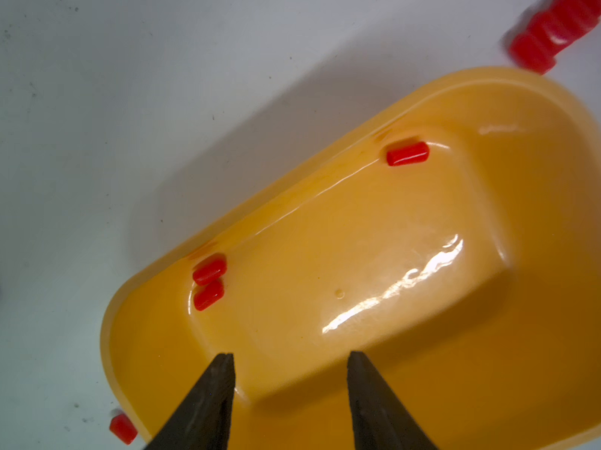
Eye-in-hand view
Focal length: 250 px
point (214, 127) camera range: 16.8 centimetres
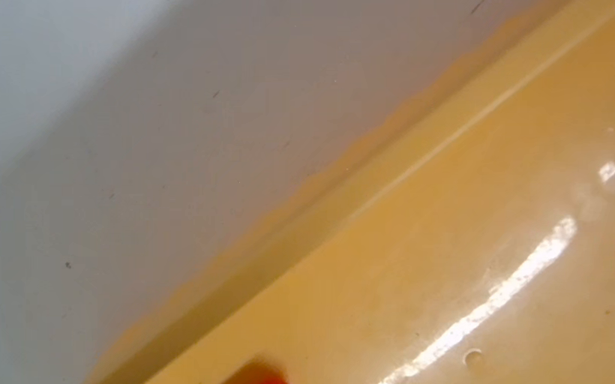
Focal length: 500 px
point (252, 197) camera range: 14.3 centimetres
